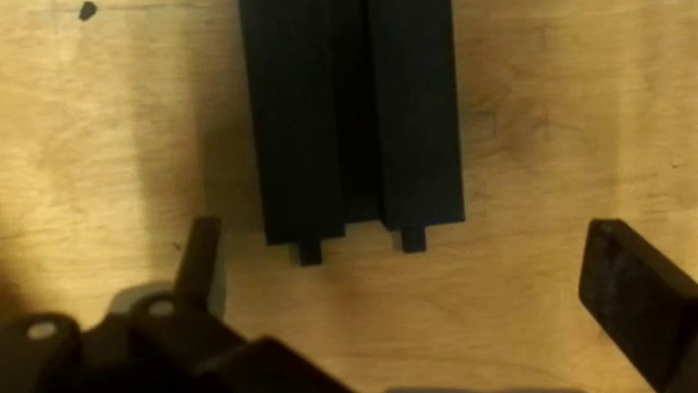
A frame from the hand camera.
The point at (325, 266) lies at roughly 9.0in from the camera.
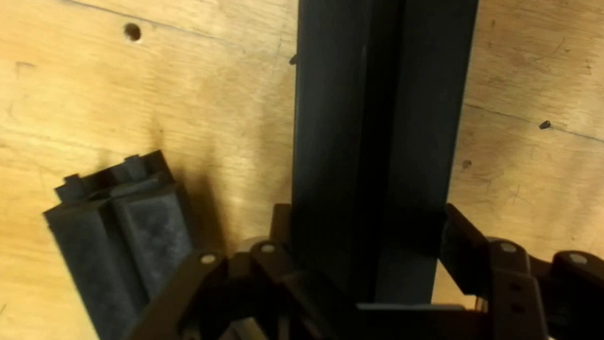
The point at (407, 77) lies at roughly 5.2in from the camera.
